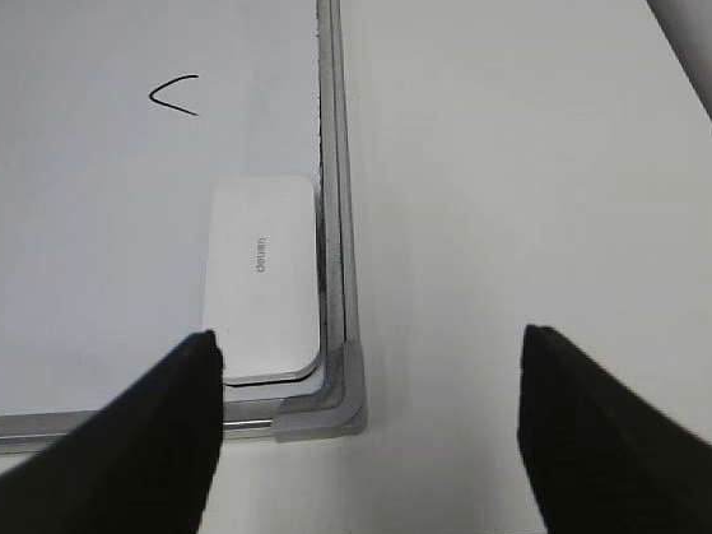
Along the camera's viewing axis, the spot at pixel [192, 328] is 366 millimeters out.
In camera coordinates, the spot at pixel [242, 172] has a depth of 426 millimeters.
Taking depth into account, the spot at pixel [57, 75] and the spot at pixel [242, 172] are 182 millimeters apart.
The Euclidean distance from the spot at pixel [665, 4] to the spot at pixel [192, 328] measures 493 millimeters.
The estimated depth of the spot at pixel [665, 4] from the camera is 547 millimeters.
